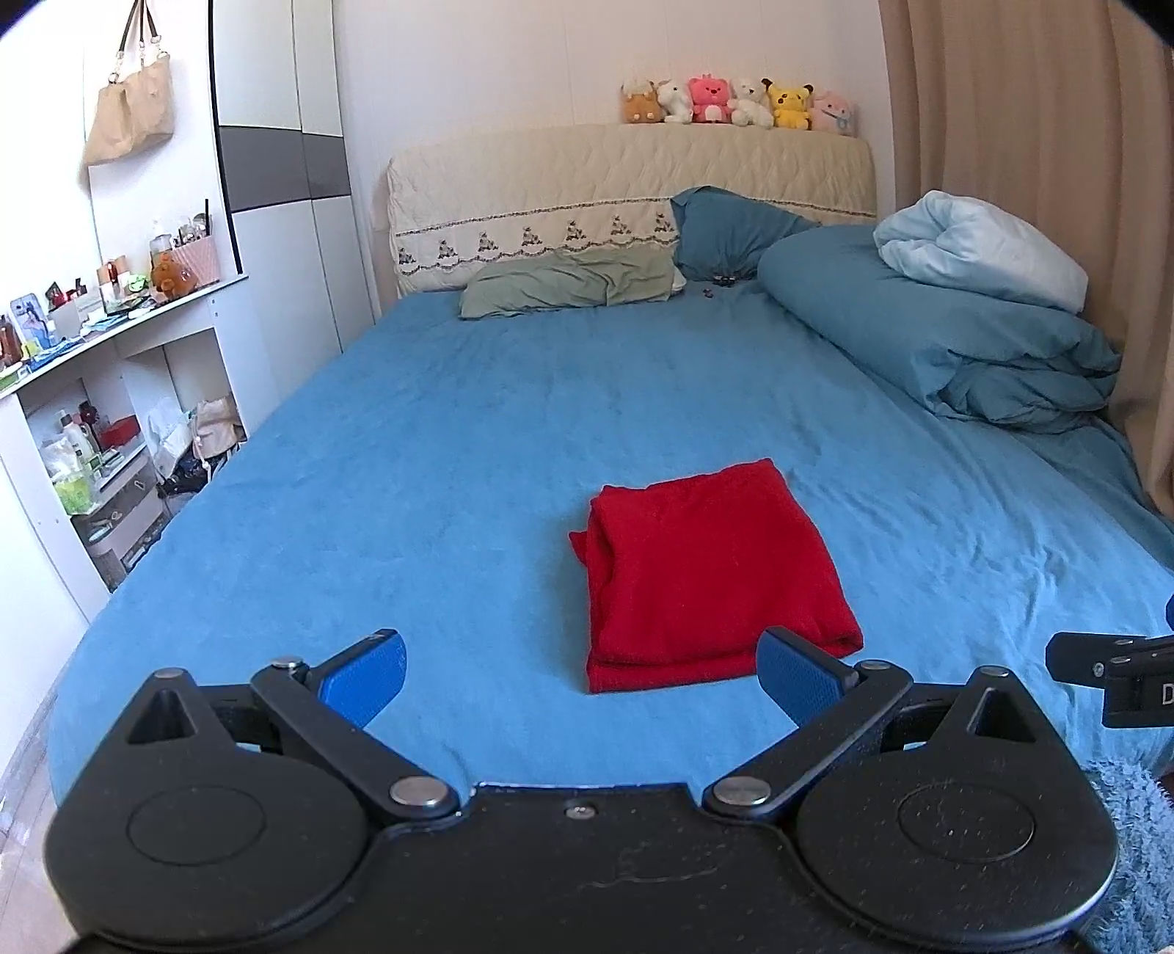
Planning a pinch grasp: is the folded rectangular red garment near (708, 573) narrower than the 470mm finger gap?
yes
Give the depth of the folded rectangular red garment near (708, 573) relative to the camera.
about 47.2cm
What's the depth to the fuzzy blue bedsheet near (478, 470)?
about 70.0cm
